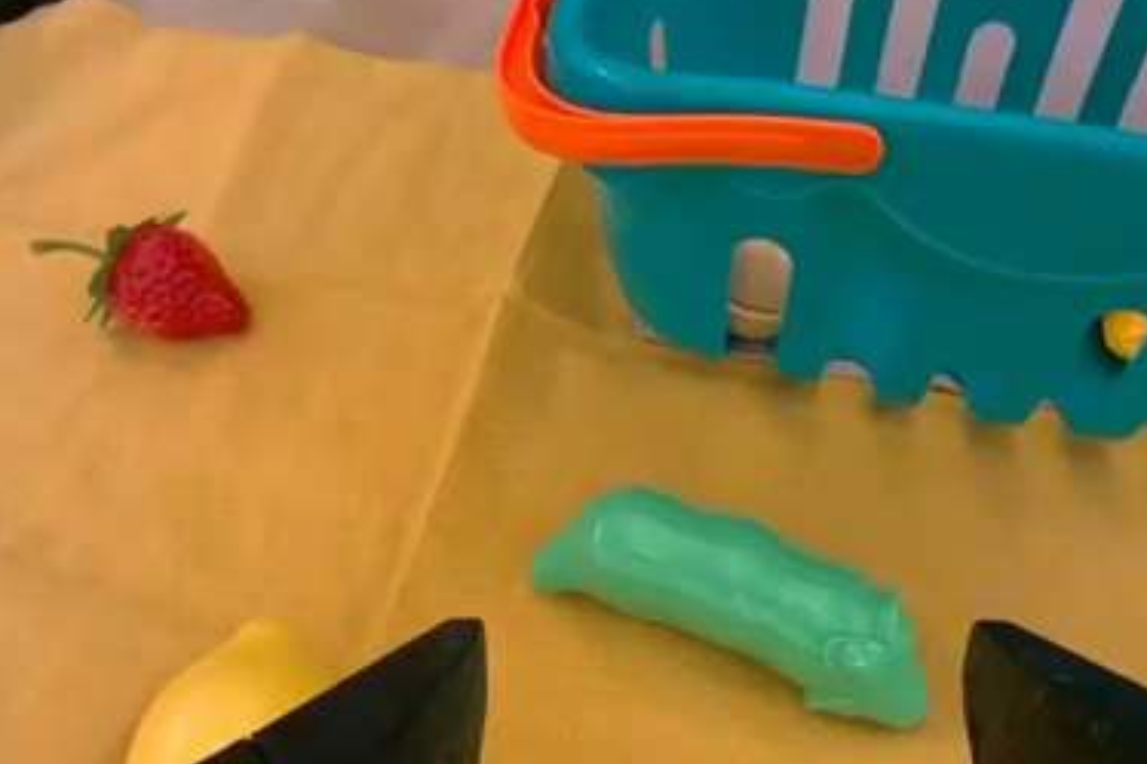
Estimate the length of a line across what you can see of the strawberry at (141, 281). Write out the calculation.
Actual span ≈ 2.9 cm
Edge pixels: (130, 224), (152, 336)
Apparent span = √((152 - 130)² + (336 - 224)²) = 114 px
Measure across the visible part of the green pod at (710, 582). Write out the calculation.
Actual span ≈ 8.1 cm
Edge pixels: (572, 521), (923, 676)
Apparent span = √((923 - 572)² + (676 - 521)²) = 384 px
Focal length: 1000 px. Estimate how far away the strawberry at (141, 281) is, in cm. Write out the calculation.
Distance = focal length × actual span / apparent span = 1000 × 2.9 / 114 = 25.4 cm
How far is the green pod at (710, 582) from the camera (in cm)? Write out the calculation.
Distance = focal length × actual span / apparent span = 1000 × 8.1 / 384 = 21.1 cm
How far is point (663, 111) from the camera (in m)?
0.183
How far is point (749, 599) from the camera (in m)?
0.207
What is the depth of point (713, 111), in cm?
18.0
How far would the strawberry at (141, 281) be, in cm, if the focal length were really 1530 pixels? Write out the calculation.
Distance = focal length × actual span / apparent span = 1530 × 2.9 / 114 = 38.9 cm
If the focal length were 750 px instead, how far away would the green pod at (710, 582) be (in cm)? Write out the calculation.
Distance = focal length × actual span / apparent span = 750 × 8.1 / 384 = 15.8 cm
